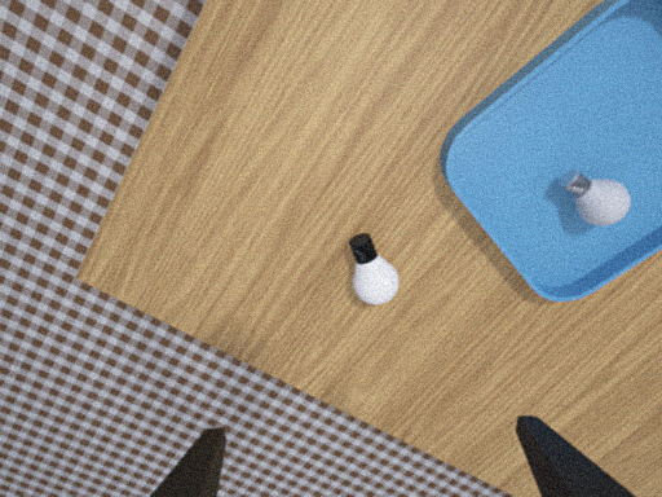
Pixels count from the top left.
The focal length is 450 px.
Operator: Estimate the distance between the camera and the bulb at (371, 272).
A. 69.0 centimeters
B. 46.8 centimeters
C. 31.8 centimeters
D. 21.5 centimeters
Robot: C
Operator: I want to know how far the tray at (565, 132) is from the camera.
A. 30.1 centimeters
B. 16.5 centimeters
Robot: A
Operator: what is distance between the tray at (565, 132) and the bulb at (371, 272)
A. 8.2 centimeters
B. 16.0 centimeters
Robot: B
